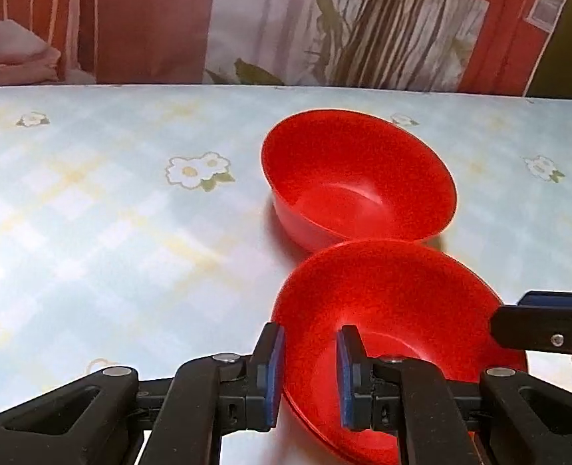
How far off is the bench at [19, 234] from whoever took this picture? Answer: 10.7 in
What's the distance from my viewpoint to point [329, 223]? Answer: 12.6 in
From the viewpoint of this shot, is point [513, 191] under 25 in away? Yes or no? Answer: yes
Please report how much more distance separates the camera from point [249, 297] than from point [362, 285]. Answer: 1.6 in
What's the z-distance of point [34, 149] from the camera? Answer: 12.7 in
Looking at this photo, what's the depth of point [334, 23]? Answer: 18.7 in
